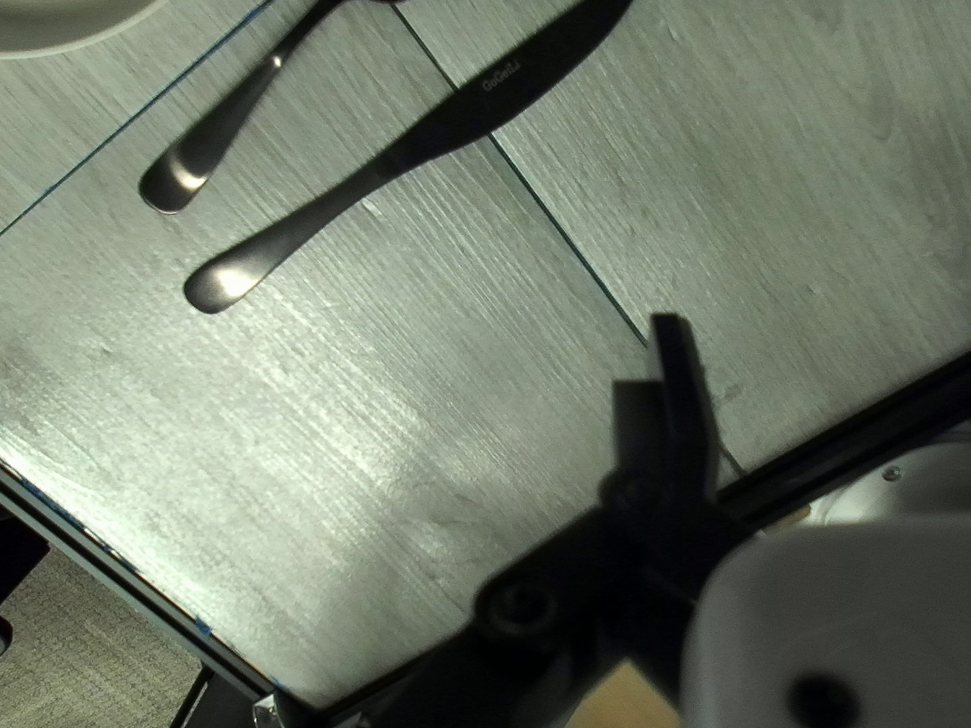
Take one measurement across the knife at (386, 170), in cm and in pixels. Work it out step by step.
True size ≈ 23.9 cm
Opposite edges: (193, 306), (631, 0)
Size in pixels = √((631 − 193)² + (306 − 0)²) = 534 px
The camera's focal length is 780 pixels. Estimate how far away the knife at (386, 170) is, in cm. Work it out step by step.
Depth = focal length × true size ÷ size in pixels = 780 × 23.9 ÷ 534 = 34.9 cm
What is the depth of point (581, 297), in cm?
36.2
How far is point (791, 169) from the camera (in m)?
0.337
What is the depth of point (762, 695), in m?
0.068
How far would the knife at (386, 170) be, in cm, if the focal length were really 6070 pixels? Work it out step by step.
Depth = focal length × true size ÷ size in pixels = 6070 × 23.9 ÷ 534 = 271.7 cm
